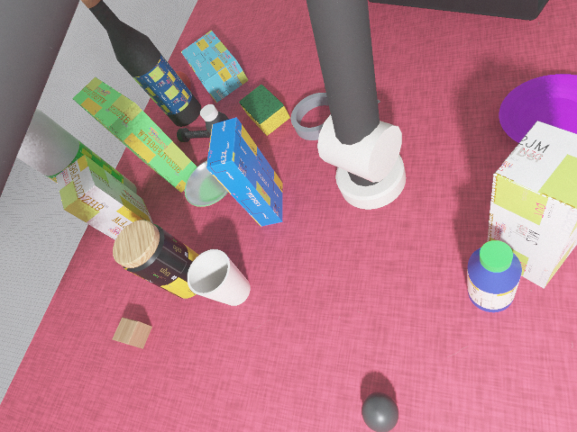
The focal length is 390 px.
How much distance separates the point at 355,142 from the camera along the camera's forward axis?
51.4 cm

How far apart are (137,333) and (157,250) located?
0.168m

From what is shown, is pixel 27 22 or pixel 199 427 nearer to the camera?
pixel 27 22

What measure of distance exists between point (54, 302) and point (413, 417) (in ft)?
2.255

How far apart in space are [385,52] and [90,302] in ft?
2.447

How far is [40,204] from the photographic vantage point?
219.3 centimetres

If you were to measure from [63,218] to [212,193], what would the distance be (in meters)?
1.655

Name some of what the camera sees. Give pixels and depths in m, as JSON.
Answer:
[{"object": "box", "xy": [135, 131], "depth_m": 0.666}, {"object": "plate", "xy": [560, 106], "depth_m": 0.570}, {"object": "bottle", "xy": [147, 67], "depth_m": 0.766}]

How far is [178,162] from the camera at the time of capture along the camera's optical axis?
0.753m

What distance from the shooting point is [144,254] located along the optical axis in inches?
21.20

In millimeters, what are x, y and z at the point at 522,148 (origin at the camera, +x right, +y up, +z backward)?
(219, 64, -360)

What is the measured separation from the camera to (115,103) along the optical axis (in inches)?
25.98

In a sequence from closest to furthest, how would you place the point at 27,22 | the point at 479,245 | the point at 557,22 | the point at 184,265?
1. the point at 27,22
2. the point at 479,245
3. the point at 184,265
4. the point at 557,22

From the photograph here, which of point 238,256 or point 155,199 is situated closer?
point 238,256

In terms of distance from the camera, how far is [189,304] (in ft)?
2.135

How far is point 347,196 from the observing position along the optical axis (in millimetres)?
603

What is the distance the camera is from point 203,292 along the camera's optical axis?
0.578m

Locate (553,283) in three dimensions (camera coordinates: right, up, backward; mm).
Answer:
(321, -83, -466)
